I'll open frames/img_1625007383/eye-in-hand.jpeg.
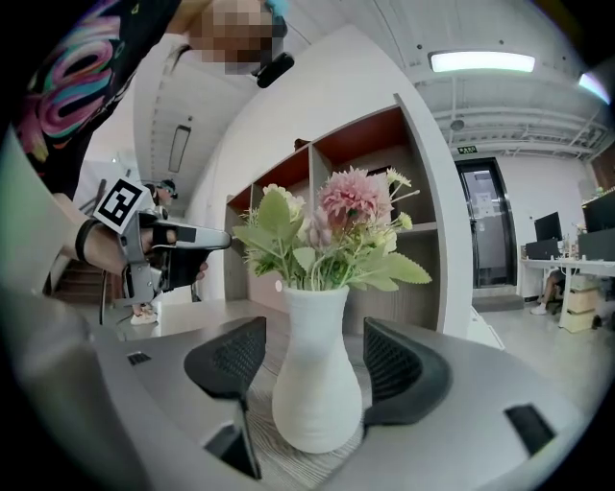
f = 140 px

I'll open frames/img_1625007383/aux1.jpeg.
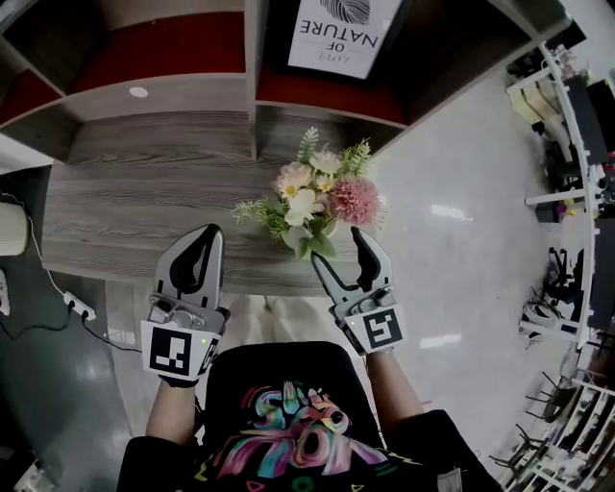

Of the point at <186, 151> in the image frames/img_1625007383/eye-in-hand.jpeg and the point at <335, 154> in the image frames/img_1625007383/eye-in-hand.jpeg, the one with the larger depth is the point at <186, 151> in the image frames/img_1625007383/eye-in-hand.jpeg.
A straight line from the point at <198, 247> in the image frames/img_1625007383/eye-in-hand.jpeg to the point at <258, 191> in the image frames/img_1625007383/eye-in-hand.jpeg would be 482mm long.
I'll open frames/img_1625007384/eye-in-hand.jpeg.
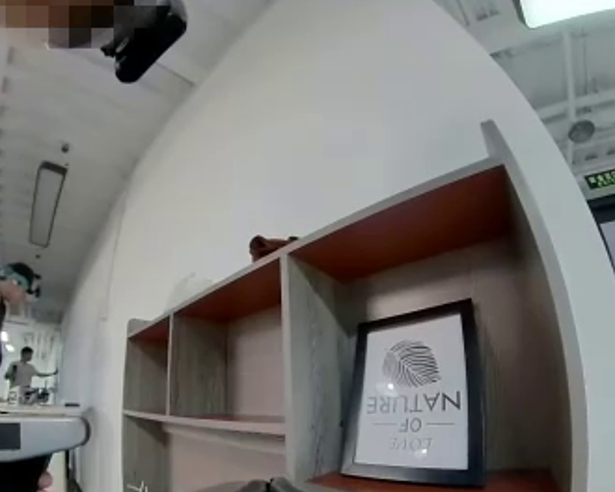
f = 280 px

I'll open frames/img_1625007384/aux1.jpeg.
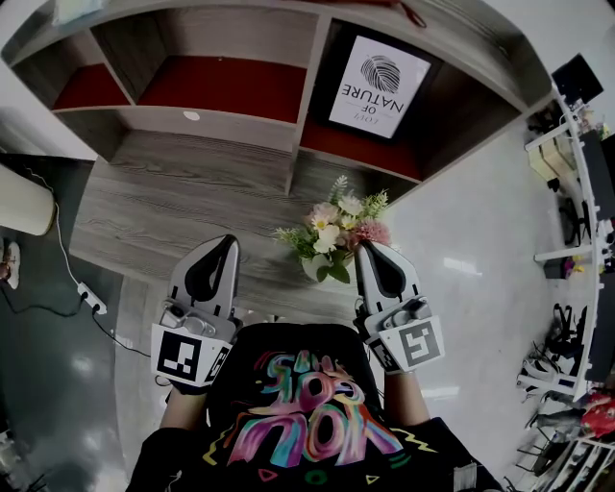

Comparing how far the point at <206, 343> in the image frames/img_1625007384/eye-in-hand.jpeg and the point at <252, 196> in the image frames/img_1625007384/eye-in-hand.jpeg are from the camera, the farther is the point at <252, 196> in the image frames/img_1625007384/eye-in-hand.jpeg.
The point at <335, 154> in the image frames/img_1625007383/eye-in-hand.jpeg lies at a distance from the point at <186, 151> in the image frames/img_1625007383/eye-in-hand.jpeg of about 3476mm.
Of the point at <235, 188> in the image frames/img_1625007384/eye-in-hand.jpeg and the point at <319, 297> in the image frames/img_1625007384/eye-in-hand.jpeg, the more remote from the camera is the point at <235, 188> in the image frames/img_1625007384/eye-in-hand.jpeg.
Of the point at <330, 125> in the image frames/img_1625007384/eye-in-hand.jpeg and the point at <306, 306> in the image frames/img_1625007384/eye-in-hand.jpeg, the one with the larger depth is the point at <330, 125> in the image frames/img_1625007384/eye-in-hand.jpeg.
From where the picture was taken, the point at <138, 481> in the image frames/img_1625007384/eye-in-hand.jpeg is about 523mm away.
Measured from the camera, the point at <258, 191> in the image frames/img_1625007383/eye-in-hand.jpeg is 574mm away.
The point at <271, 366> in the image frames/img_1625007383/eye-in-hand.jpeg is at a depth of 249mm.
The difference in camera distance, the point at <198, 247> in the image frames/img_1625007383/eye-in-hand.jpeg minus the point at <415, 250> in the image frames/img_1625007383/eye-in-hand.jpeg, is -141mm.
